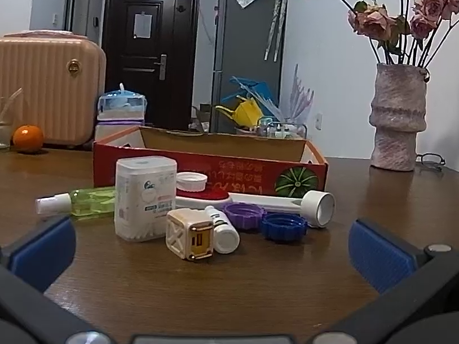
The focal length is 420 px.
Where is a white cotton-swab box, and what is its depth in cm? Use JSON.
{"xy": [145, 198], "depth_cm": 41.7}
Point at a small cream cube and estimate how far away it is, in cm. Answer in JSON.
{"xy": [190, 234], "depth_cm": 37.9}
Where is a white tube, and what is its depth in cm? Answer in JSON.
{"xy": [291, 202], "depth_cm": 53.0}
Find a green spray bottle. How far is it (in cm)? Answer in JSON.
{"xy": [80, 202], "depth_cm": 46.7}
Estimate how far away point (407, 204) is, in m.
0.609
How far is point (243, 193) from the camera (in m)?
0.547
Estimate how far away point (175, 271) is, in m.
0.358
